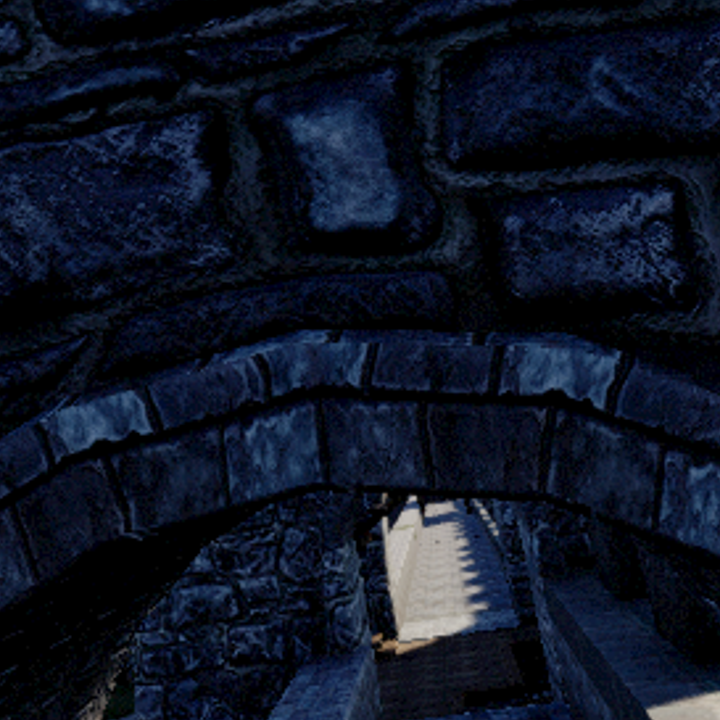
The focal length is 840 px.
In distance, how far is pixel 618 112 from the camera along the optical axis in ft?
6.01

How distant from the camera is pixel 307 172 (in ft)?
6.17

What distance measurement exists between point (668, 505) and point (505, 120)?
85cm

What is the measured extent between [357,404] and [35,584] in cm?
73

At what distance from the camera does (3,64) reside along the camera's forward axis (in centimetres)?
197

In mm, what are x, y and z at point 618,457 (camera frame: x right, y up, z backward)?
(481, -168, -1677)

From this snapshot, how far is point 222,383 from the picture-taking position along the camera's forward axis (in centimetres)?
175

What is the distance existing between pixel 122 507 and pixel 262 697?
499 inches

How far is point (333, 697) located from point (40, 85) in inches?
400

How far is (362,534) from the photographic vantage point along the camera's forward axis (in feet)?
49.9

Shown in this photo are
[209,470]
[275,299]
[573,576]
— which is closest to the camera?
[209,470]

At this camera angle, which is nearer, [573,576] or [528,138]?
[528,138]

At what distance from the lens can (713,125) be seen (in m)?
1.81

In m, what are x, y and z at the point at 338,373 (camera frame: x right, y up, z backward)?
(-0.05, -0.02, -1.74)

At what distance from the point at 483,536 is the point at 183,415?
40.4 m

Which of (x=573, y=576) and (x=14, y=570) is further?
(x=573, y=576)

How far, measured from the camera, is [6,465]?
1779mm

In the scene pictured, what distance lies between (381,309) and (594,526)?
33.8ft

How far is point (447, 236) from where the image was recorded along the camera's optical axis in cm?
184

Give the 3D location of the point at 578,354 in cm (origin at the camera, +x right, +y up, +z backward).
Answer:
(42, 2, -170)

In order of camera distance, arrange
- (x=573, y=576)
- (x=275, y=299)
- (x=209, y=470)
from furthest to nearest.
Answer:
(x=573, y=576)
(x=275, y=299)
(x=209, y=470)

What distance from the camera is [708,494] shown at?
166cm

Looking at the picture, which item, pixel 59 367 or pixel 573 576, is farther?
pixel 573 576
